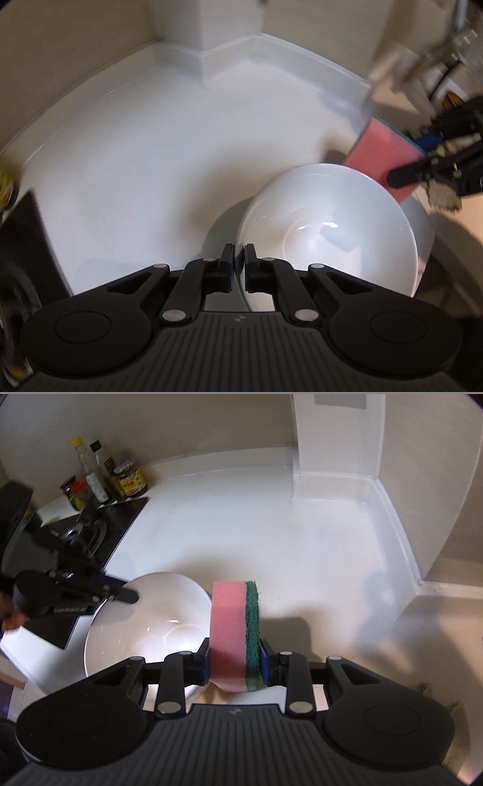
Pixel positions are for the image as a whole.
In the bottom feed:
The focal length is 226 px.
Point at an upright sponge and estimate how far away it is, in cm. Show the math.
Position in the image: (234, 632)
Edges: (209, 637), (259, 636)
Size in the image = √((259 − 209)² + (637 − 636)²) = 50 px
Actual size ≈ 2.9 cm
Distance = focal length × actual size ÷ size in the image = 226 × 2.9 ÷ 50 = 13.1 cm
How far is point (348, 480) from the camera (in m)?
0.320
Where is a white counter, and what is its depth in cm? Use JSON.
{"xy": [242, 530], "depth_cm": 36.0}
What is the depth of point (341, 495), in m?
0.346
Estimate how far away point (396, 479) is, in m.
0.226
